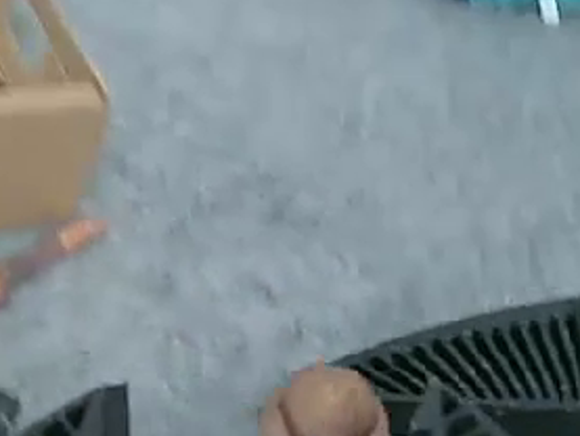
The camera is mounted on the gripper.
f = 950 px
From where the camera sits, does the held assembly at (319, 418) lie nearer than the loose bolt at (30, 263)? yes
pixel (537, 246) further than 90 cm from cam no
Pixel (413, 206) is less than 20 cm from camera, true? no
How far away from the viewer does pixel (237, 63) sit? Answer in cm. 45.2 cm
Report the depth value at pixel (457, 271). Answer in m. 0.451 m
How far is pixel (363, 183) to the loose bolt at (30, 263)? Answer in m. 0.180 m
